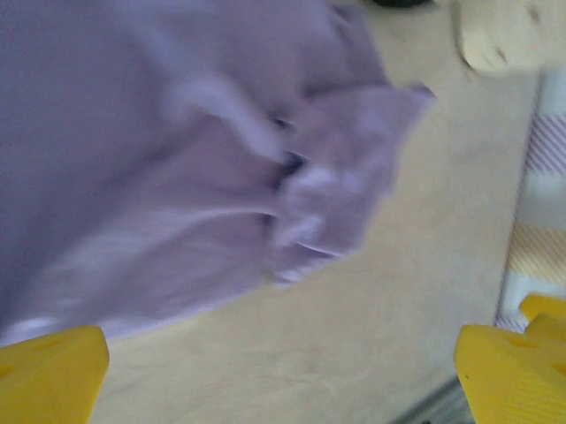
In camera coordinates, the spot at pixel (289, 200) has a depth of 9.6 inches.
The camera's distance to the spot at pixel (167, 230) comes out to 7.8 inches.
The spot at pixel (18, 195) appears at a camera distance of 6.5 inches.
The 3D distance between the spot at pixel (289, 200) and the spot at pixel (167, 230) comes to 3.4 inches.
Subtracting the depth of the spot at pixel (410, 235) from that of the spot at pixel (478, 174) gives 2.4 inches.
